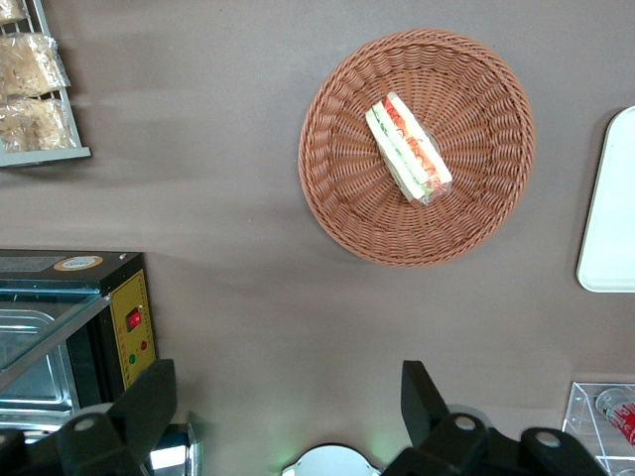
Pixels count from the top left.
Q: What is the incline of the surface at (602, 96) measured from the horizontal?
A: 0 degrees
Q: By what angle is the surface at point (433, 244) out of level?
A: 48 degrees
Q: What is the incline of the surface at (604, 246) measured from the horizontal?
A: 0 degrees
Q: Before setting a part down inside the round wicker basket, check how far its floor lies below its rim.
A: 4.2 cm
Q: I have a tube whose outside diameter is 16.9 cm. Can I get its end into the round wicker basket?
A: yes
